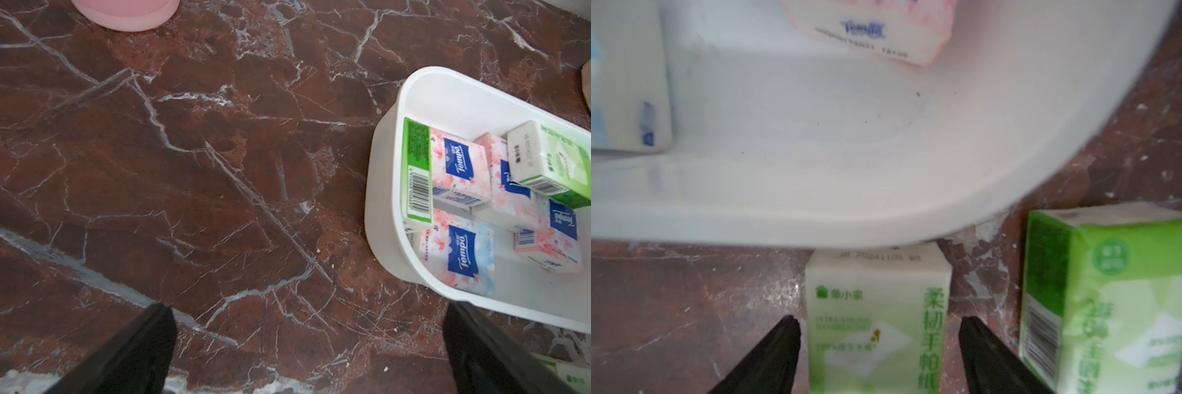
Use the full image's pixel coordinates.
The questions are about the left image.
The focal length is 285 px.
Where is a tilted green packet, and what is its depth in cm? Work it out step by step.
Position in the image: (551, 163)
Edge pixels: (541, 194), (567, 138)
Size in the image = sqrt((567 - 541)**2 + (194 - 138)**2) = 62 px
Actual size ~ 5.6 cm
Distance = focal length * actual size / size in the image = 285 * 5.6 / 62 = 25.7 cm
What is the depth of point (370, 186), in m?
0.228
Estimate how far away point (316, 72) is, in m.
0.275
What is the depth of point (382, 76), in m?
0.299
